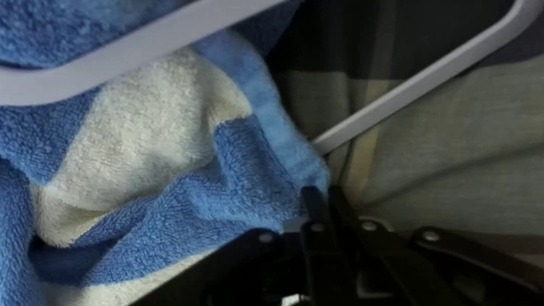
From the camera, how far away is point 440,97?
157 millimetres

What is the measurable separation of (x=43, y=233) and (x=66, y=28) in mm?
110

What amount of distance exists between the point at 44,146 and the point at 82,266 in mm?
70

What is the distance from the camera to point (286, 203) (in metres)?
0.168

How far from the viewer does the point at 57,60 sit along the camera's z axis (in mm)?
128

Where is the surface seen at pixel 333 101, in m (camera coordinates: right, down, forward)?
(0.028, -0.024, 0.175)

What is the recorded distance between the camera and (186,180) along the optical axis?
17.8 cm

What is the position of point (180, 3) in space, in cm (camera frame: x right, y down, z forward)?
(-3.2, -5.2, 13.1)

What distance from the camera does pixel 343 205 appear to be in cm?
14.8

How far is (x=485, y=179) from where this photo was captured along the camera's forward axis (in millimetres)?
144

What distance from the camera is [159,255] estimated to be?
0.176 metres

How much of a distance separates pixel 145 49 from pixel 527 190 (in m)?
0.146

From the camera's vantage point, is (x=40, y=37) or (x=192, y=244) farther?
(x=192, y=244)

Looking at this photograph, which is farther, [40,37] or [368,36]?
[368,36]

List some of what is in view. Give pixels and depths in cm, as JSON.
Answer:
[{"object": "bedspread", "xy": [467, 158], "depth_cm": 14.6}, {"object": "towel", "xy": [157, 183], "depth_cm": 18.3}, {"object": "white bar", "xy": [417, 88], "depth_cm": 15.7}]

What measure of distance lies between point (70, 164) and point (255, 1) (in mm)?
106

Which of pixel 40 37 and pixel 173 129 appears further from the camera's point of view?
pixel 173 129

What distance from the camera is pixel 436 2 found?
161mm
